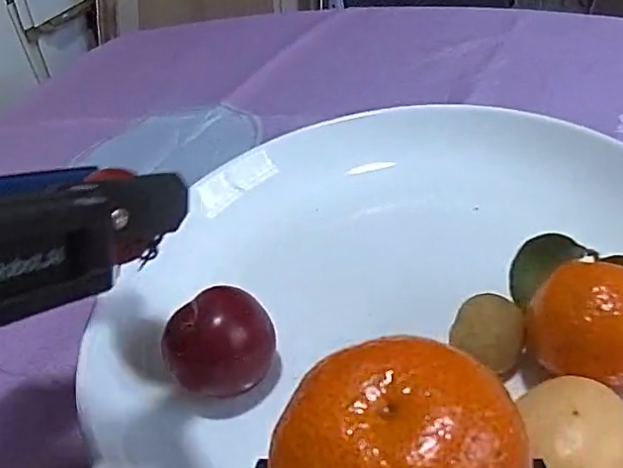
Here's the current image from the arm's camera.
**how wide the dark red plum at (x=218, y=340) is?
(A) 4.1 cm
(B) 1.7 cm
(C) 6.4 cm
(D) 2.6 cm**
A

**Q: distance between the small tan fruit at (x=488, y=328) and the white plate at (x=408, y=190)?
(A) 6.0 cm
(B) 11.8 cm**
B

